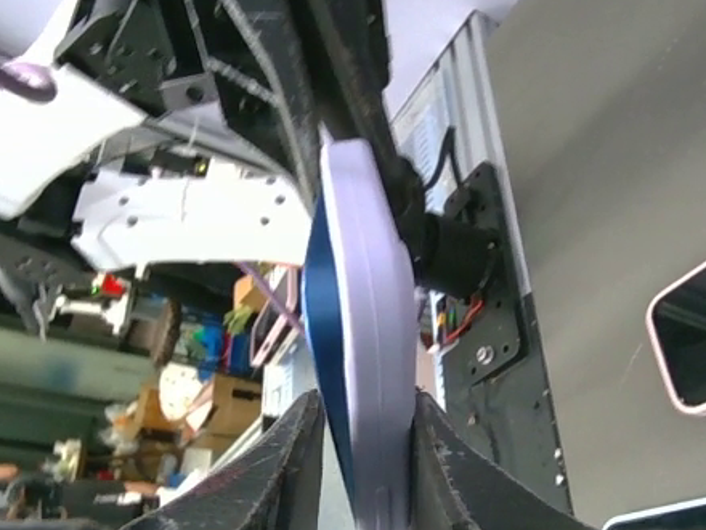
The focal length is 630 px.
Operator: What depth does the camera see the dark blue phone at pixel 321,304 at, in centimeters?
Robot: 13.1
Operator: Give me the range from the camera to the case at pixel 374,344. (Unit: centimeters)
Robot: 11.8
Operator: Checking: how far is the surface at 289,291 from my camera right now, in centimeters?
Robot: 83.3
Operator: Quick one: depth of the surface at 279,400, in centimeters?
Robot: 89.6
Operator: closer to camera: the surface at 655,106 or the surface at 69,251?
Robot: surface at 655,106
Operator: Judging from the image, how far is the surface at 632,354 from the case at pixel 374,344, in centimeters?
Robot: 30.6
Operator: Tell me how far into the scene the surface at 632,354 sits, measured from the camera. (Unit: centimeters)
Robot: 37.2
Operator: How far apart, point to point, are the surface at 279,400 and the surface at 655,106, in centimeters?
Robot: 64.4
